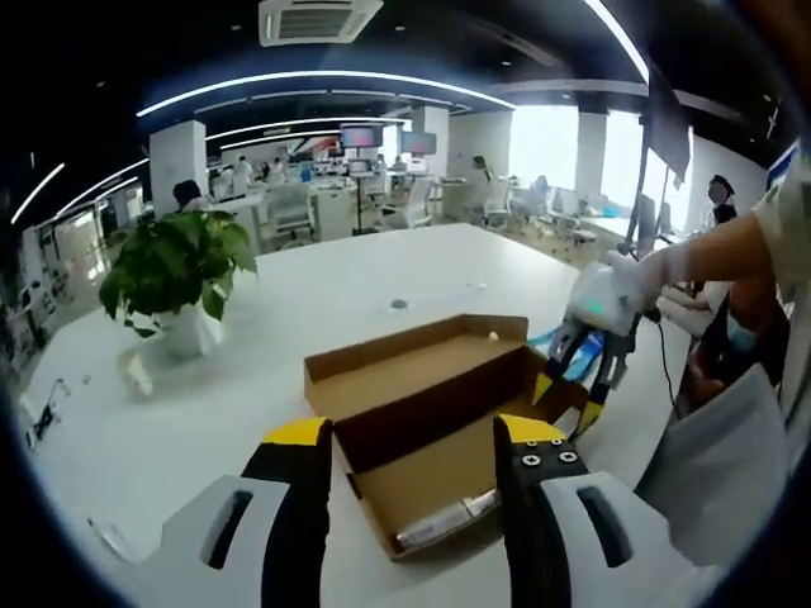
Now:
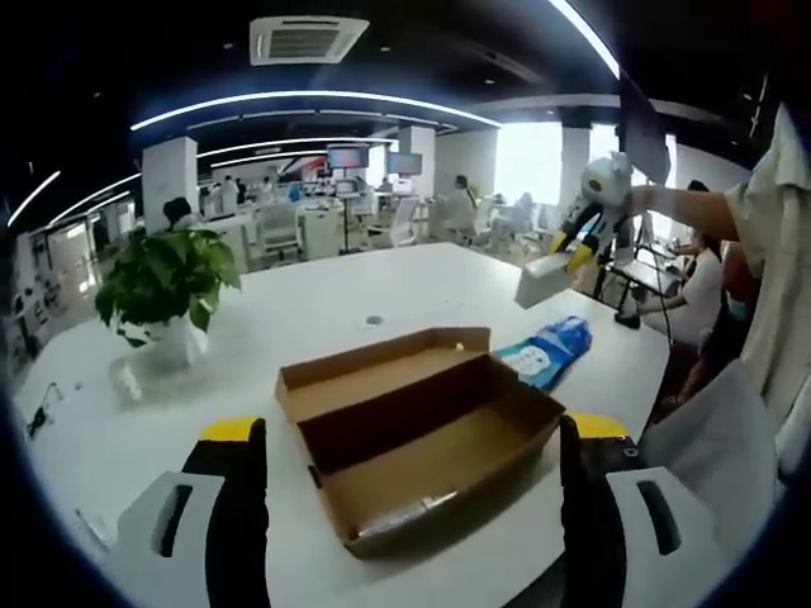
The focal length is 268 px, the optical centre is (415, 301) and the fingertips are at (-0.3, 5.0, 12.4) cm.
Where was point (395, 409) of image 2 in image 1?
[434, 404]
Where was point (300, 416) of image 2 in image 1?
[330, 410]
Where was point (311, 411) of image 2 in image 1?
[341, 405]
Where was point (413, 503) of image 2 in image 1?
[455, 505]
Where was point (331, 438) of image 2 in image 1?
[364, 434]
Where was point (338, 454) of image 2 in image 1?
[372, 452]
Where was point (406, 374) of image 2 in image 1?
[441, 365]
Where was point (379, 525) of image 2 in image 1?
[420, 530]
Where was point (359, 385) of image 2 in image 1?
[390, 376]
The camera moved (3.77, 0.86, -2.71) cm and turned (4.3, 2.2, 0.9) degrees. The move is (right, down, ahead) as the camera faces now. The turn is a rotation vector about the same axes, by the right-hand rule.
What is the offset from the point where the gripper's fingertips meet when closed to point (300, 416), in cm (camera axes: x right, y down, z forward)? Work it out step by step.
Match in image 1: (330, 410)
Lens distortion: too large to triangulate
Depth by eye ≈ 27.0 cm
Right of the camera ≈ -13.3 cm
Down from the camera ≈ 13.2 cm
Offset = (right, down, depth) - fingertips = (-13.3, 13.2, 27.0) - (-0.3, 5.0, 12.4) = (-13.0, 8.2, 14.6) cm
Would the fingertips close on that exact spot? no
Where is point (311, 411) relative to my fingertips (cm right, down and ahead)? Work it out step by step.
Match in image 1: (341, 405)
Lens distortion: too large to triangulate
Depth by eye ≈ 28.6 cm
Right of the camera ≈ -12.6 cm
Down from the camera ≈ 13.1 cm
Offset = (right, down, depth) - fingertips = (-12.6, 13.1, 28.6) - (-0.3, 5.0, 12.4) = (-12.3, 8.1, 16.2) cm
Would the fingertips close on that exact spot? no
